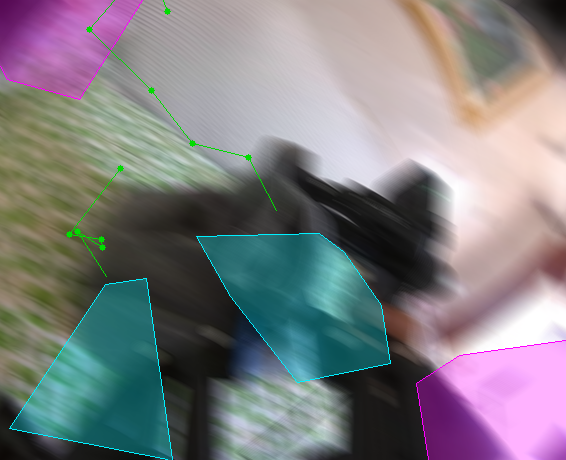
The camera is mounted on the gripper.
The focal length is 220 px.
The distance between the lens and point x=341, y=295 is 60.9 centimetres.
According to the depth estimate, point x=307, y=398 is 29.7 centimetres from the camera.
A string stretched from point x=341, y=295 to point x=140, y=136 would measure 64.2 centimetres.
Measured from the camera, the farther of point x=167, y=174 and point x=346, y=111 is point x=346, y=111.
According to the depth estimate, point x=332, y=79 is 40.1 centimetres from the camera.
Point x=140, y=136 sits 31.6 centimetres from the camera.
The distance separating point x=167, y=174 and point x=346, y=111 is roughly 44.6 centimetres.
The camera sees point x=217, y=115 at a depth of 41.8 centimetres.
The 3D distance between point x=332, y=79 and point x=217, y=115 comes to 27.9 centimetres.
